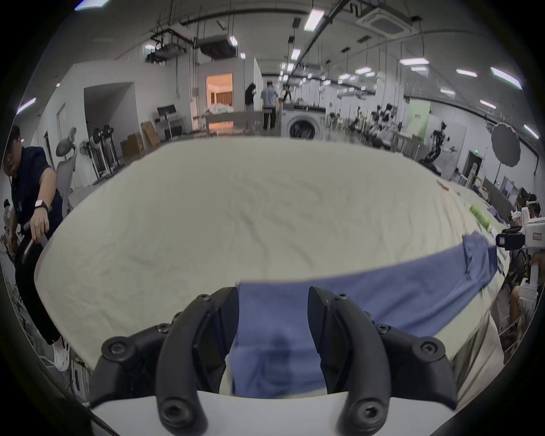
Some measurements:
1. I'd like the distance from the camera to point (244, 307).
17.3 cm
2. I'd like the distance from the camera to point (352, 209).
34.7 cm
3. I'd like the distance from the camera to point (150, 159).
64.4 cm
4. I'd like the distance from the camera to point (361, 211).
34.0 cm
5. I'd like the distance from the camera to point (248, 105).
460.1 cm
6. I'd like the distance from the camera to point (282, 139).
94.4 cm
